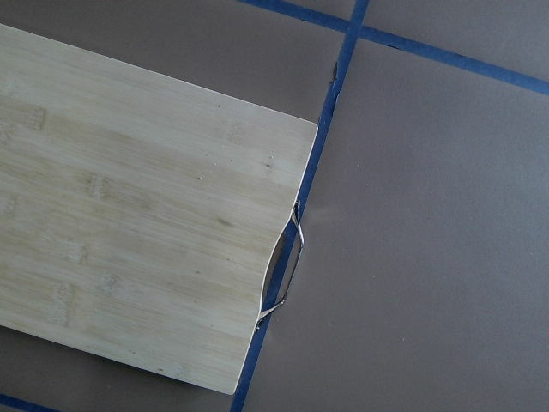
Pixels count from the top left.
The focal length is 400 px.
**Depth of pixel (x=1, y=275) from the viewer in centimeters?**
about 33.7 cm

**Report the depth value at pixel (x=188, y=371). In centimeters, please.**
about 34.2 cm

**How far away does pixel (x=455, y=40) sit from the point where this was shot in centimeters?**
about 33.0 cm

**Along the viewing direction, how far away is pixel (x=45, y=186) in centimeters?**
about 33.1 cm

